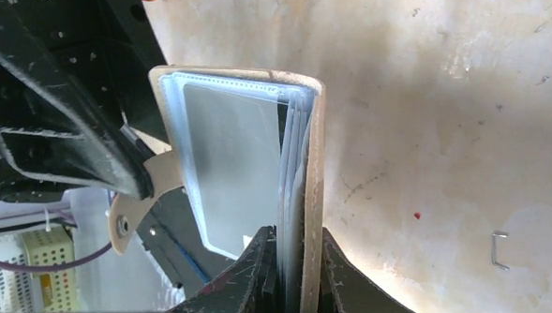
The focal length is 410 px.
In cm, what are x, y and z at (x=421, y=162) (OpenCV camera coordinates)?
(6.5, 0.3, 17.6)

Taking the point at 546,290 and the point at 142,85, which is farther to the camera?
the point at 142,85

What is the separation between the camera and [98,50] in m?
0.205

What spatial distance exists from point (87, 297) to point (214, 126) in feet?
2.603

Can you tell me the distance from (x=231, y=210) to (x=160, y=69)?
0.069m

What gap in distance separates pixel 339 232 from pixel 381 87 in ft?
0.275

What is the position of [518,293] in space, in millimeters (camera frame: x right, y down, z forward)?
(94, 53, 146)

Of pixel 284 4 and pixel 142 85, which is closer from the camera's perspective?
pixel 142 85

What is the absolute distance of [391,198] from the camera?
0.192 m

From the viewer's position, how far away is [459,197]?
0.534 ft

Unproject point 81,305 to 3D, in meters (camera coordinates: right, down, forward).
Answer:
(-0.414, 0.317, 0.876)

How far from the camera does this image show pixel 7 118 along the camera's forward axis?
0.620ft

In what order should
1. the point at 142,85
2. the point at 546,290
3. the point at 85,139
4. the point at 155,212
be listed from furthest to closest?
the point at 155,212
the point at 142,85
the point at 85,139
the point at 546,290

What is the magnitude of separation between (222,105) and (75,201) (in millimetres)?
725

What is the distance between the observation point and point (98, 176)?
0.615 feet

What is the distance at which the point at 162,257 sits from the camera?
0.439 meters

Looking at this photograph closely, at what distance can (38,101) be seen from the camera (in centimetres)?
18.8

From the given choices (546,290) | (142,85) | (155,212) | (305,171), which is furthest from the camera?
(155,212)

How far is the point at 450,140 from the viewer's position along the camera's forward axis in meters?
0.164

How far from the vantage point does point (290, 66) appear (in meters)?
0.243

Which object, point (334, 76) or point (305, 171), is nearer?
point (305, 171)

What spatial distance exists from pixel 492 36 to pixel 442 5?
0.026 meters

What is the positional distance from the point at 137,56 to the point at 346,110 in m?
0.104
